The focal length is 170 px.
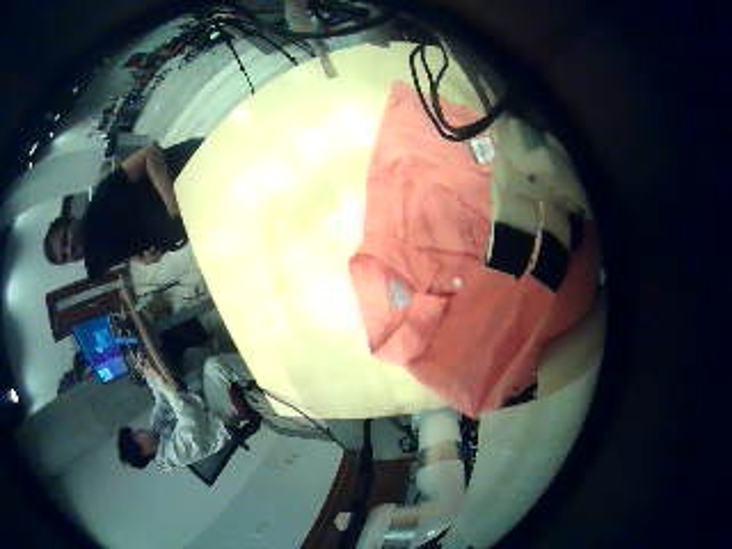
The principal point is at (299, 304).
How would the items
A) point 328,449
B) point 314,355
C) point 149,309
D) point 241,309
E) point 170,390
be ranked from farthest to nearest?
1. point 149,309
2. point 328,449
3. point 170,390
4. point 241,309
5. point 314,355

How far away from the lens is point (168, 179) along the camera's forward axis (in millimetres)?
481

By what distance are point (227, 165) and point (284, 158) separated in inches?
5.56

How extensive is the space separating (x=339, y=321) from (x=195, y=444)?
106.7 centimetres

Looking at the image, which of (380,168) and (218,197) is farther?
(218,197)

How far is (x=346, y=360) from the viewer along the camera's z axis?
310 millimetres

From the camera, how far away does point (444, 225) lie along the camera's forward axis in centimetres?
16.6

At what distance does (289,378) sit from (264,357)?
0.079 m

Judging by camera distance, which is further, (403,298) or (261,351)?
(261,351)

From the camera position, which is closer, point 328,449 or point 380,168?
point 380,168

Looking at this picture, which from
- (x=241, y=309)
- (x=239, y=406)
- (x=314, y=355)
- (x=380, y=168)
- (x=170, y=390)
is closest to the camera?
(x=380, y=168)

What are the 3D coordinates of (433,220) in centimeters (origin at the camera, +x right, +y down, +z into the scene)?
(17.6, -11.0, 17.2)

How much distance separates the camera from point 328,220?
246 millimetres

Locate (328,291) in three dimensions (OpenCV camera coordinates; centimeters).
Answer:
(4.9, -2.1, 28.4)

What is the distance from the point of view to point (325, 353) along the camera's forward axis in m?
0.325

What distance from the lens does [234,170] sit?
28.0 centimetres

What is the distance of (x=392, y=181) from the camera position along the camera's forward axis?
0.181m

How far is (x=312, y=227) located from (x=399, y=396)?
14.10 inches

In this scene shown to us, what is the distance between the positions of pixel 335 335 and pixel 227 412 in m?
1.094

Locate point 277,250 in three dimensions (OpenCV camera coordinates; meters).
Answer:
(-0.038, -0.097, 0.299)

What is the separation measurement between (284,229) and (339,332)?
206 millimetres

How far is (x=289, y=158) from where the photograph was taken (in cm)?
23.4

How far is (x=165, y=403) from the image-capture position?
0.939 metres
